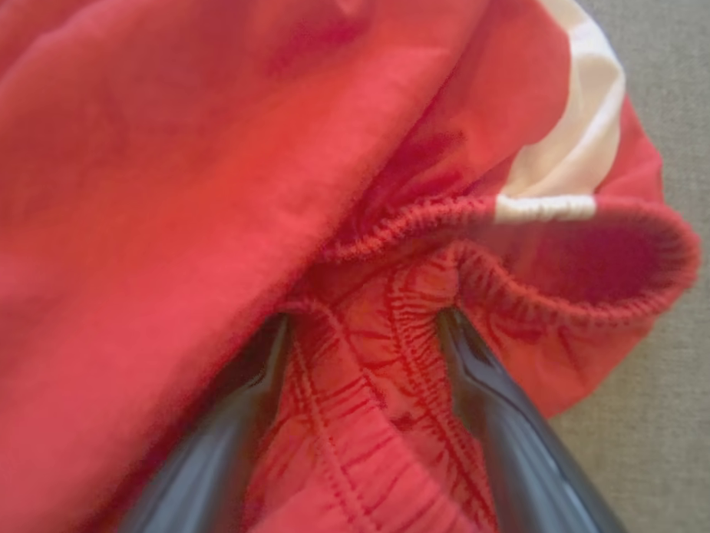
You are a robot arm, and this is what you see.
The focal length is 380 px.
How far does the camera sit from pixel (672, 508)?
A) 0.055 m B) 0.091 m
B

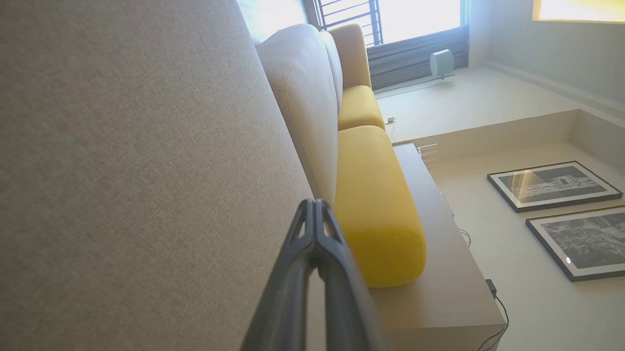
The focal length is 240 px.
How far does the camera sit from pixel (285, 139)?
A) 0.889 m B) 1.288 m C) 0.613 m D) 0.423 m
D

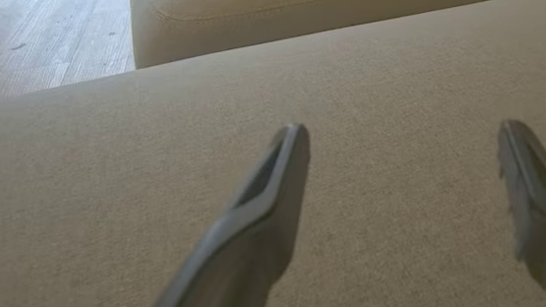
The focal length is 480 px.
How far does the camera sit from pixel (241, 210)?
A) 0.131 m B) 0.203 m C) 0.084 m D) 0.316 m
C

